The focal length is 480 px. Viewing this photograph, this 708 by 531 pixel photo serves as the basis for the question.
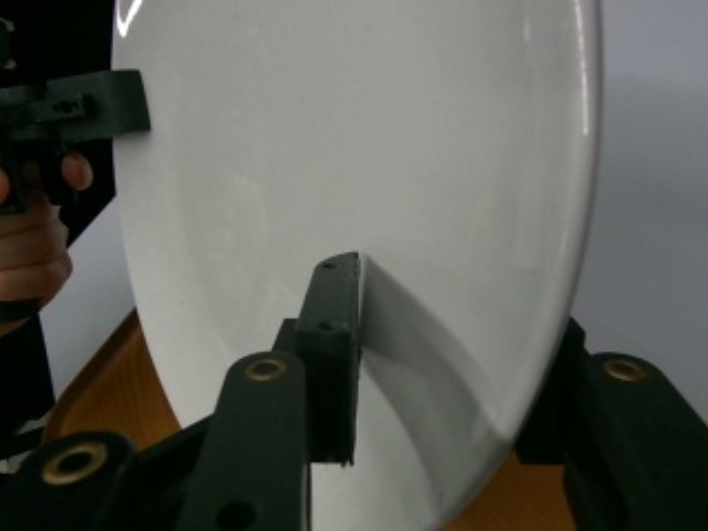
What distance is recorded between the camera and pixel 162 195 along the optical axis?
0.198 m

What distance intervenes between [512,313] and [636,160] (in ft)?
0.595

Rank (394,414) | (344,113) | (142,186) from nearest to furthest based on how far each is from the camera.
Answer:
(394,414), (344,113), (142,186)

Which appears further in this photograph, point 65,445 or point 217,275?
point 217,275

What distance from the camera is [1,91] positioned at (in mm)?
193

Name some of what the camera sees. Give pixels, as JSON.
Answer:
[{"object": "plate", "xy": [352, 144]}]

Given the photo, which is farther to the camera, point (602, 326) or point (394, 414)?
point (602, 326)

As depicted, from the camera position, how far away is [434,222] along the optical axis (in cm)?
8.2

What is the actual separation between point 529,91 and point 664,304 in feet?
0.497

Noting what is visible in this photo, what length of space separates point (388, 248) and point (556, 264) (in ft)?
0.117

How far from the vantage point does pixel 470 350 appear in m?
0.076

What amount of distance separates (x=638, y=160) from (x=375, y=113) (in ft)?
0.518

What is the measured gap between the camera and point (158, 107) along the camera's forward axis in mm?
191

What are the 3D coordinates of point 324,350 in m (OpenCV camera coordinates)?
(-0.004, 0.013, 0.072)

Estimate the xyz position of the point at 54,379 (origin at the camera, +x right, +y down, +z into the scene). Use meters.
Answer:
(-0.258, 0.098, 0.425)

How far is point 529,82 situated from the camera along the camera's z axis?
65 millimetres

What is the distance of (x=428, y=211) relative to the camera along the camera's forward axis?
0.273 ft

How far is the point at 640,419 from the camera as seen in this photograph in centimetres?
5.9
